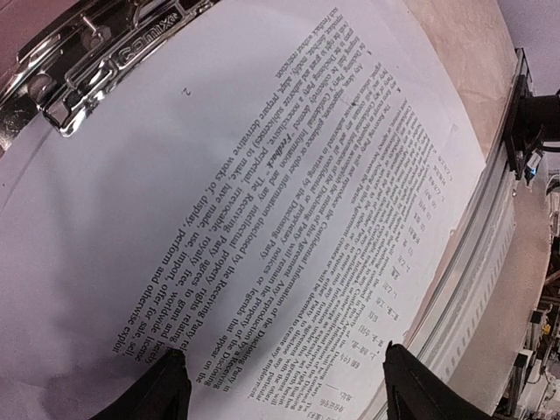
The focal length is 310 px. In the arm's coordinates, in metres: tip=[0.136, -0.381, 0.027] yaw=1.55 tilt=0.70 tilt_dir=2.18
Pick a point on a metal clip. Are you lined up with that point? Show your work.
Metal clip: pixel (68, 67)
Going straight down, the gripper lands at: (254, 341)
Error right in the image ≈ -0.061 m
Error up in the image ≈ 0.096 m
Image right, in the arm's axes = (cos(yaw), sin(yaw)) = (cos(1.55), sin(1.55)) = (0.021, 1.000)
Image up, in the arm's axes = (-sin(yaw), cos(yaw)) = (-1.000, 0.021)
Move = error right × image right + error up × image up = -0.061 × (0.021, 1.000) + 0.096 × (-1.000, 0.021) = (-0.097, -0.059) m
New position = tip + move = (0.136, -0.381) + (-0.097, -0.059) = (0.039, -0.440) m
Length of the move = √((-0.097)² + (-0.059)²) = 0.114 m
Lined up (within 0.02 m)? 0.114 ≥ 0.02, so no
